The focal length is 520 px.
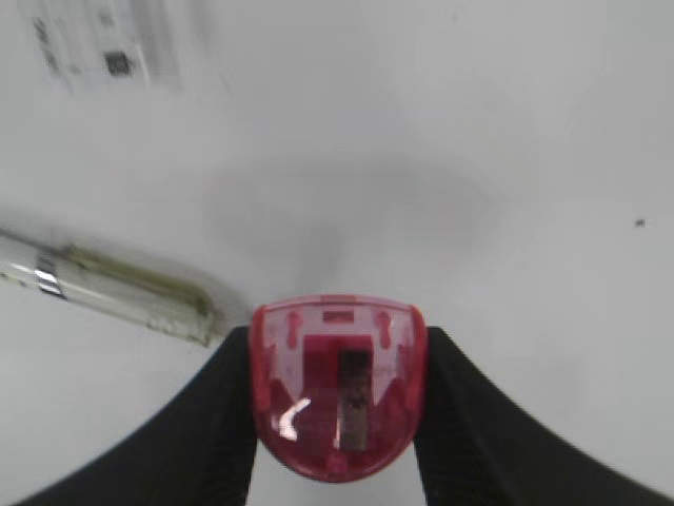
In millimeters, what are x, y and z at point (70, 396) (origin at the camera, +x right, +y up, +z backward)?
(-92, -56, -178)

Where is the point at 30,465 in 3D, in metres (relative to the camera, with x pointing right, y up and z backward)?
(-0.111, -0.084, -0.187)

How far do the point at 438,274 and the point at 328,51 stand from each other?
0.079 metres

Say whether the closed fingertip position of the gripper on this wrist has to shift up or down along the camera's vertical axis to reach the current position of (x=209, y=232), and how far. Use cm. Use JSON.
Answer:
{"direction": "up", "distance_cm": 2.6}

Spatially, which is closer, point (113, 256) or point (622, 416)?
point (113, 256)

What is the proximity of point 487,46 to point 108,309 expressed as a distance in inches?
5.26

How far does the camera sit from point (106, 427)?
0.602 ft

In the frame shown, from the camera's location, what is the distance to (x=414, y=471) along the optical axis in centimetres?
20.1

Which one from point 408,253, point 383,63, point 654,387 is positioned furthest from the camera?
point 654,387

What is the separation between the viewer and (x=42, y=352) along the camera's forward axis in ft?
0.560

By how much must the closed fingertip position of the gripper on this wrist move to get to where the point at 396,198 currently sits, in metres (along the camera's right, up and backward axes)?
(0.019, 0.036, -0.039)

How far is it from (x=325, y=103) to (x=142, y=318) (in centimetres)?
8.5

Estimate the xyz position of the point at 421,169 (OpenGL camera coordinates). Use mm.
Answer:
(25, 19, -157)

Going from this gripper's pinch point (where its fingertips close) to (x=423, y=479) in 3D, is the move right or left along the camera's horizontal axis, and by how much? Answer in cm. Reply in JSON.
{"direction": "right", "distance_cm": 1.8}

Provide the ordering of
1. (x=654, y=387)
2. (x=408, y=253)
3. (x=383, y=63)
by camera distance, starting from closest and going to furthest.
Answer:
(x=383, y=63) → (x=408, y=253) → (x=654, y=387)

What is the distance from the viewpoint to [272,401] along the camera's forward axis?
10.4cm

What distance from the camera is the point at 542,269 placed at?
17.4cm

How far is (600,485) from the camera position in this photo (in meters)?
0.062

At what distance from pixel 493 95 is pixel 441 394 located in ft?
0.309

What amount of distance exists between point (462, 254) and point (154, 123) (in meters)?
0.102

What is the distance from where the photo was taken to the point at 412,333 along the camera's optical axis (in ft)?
0.347

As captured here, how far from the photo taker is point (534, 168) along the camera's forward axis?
16.0 cm

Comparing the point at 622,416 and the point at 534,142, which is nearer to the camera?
the point at 534,142

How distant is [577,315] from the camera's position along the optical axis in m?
0.181

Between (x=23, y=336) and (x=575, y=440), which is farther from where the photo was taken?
(x=575, y=440)

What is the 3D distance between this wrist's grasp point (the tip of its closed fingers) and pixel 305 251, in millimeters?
49

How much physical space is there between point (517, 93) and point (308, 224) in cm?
7.3
